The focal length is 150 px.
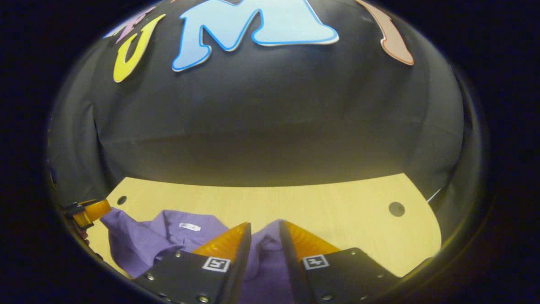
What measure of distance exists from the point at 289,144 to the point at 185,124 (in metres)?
0.235

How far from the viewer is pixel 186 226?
8.80 inches

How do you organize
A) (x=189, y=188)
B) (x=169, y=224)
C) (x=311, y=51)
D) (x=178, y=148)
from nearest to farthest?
1. (x=311, y=51)
2. (x=169, y=224)
3. (x=178, y=148)
4. (x=189, y=188)

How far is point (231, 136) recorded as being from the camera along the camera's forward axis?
11.46 inches

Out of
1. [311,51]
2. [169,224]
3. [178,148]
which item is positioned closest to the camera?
[311,51]

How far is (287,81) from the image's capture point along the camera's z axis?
8.95 inches

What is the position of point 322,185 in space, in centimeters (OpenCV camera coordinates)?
(12.8, 9.0, 32.8)

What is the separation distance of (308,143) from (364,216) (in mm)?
213

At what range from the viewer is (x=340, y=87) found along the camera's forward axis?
222 millimetres

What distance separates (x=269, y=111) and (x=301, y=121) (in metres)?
0.062

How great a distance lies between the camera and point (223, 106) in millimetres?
260

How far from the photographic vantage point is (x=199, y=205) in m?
0.299

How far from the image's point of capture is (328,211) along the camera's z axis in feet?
0.839

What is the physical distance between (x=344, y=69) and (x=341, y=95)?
5.9cm

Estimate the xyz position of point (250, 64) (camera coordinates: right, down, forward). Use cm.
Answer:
(-3.3, -17.7, 21.5)

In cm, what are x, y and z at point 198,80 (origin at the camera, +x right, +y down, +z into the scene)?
(-14.2, -16.4, 23.5)

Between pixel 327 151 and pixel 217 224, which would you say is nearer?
pixel 217 224

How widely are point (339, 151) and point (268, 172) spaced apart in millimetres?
167

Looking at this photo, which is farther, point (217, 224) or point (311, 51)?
point (217, 224)

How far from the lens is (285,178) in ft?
1.110

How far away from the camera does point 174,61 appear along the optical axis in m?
0.211

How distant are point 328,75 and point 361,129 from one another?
0.462 ft

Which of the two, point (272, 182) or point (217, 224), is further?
point (272, 182)
